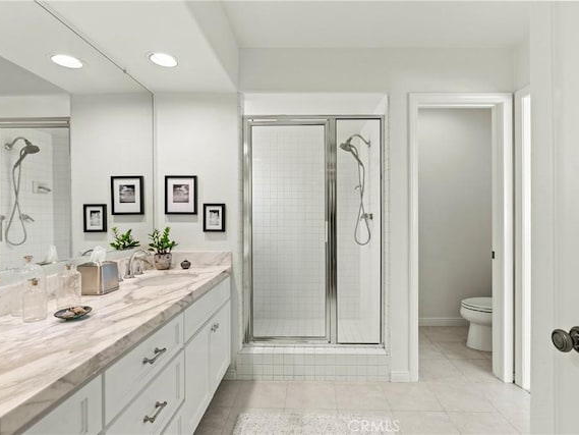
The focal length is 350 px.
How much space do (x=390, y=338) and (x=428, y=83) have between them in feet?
6.40

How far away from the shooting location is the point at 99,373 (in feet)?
3.46

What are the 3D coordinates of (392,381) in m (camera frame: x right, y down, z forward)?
(0.77, 1.22, 2.59)

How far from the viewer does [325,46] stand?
2644 mm

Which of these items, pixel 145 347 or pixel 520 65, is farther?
pixel 520 65

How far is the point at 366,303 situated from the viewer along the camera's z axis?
2807 mm

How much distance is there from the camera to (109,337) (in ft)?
3.76

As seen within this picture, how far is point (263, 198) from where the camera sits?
9.28 feet

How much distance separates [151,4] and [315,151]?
1.55 metres

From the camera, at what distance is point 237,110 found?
2676mm

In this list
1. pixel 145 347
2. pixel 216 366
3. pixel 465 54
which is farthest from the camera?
pixel 465 54

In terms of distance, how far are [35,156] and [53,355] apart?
1043mm

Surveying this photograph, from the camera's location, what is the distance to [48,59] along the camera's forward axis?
5.75 feet

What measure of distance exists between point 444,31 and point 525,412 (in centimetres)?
257

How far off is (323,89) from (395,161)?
773 millimetres

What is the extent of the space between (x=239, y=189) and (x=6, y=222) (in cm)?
148

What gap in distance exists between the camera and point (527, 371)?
248cm

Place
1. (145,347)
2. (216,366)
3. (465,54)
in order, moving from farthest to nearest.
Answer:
1. (465,54)
2. (216,366)
3. (145,347)

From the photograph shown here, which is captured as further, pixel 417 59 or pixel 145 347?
pixel 417 59

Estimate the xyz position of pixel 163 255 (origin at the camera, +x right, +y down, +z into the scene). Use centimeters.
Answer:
(-90, 27, 255)

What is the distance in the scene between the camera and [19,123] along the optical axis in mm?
1530

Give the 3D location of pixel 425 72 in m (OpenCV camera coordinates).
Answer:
(1.03, -1.09, 2.62)

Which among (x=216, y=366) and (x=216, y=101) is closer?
(x=216, y=366)
